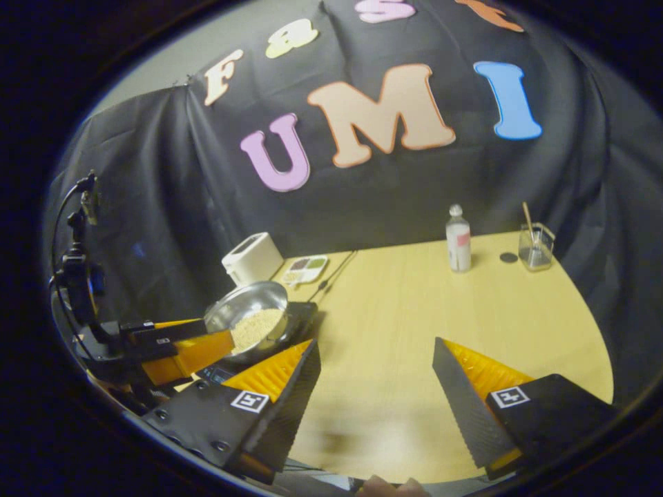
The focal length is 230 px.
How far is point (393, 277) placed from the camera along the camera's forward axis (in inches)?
23.79

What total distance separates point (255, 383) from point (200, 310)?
1.05 m

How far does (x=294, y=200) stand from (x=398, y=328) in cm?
57.8

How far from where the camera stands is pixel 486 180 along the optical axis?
1.632 feet

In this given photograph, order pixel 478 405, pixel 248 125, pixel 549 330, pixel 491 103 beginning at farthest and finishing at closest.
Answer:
pixel 248 125 > pixel 491 103 > pixel 549 330 > pixel 478 405

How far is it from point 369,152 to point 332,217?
0.28 m

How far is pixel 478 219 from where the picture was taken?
579 millimetres

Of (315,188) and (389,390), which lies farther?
(315,188)

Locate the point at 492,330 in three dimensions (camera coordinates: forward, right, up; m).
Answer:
(0.315, 0.299, -0.181)

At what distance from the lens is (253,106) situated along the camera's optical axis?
0.58 meters

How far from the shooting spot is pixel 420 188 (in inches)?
23.43

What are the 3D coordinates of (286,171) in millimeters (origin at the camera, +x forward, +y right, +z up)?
(702, -162, 292)

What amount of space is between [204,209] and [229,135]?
0.39 metres

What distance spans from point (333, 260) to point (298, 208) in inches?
9.88

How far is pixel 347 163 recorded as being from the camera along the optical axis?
0.63 metres

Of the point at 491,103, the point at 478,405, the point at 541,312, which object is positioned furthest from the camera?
the point at 491,103

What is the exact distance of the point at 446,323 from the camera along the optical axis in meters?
0.39

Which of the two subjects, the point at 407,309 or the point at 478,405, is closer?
the point at 478,405

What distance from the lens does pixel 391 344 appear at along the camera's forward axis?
15.84 inches

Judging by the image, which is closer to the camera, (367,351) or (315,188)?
(367,351)

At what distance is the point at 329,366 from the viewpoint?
40.5 cm

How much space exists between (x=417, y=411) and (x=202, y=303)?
3.336ft

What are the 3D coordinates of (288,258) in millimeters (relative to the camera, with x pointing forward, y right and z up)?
(916, -182, -46)
